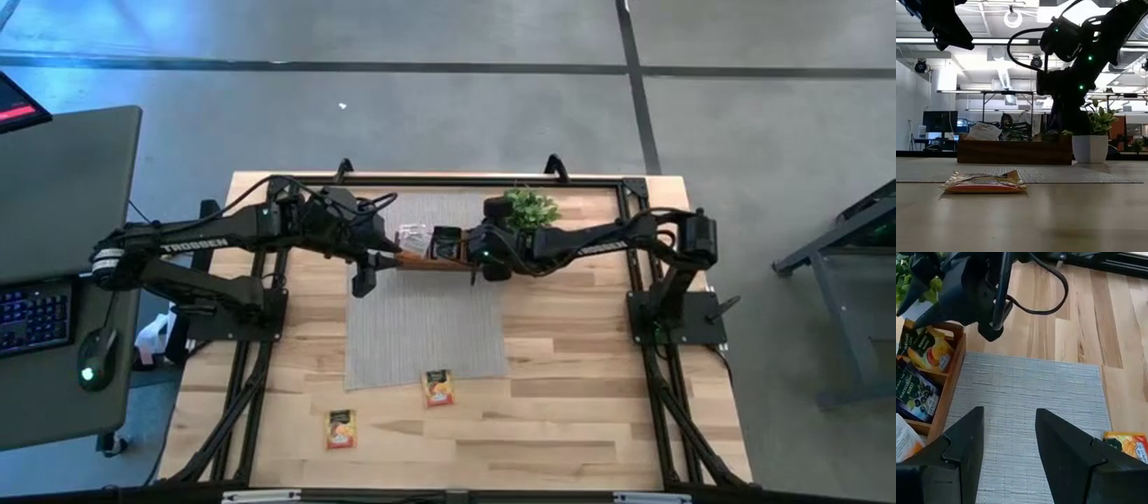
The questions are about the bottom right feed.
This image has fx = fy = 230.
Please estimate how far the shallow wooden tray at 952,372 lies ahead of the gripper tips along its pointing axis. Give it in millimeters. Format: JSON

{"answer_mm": 218}

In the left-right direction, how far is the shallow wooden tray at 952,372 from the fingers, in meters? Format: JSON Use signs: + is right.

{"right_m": -0.072}

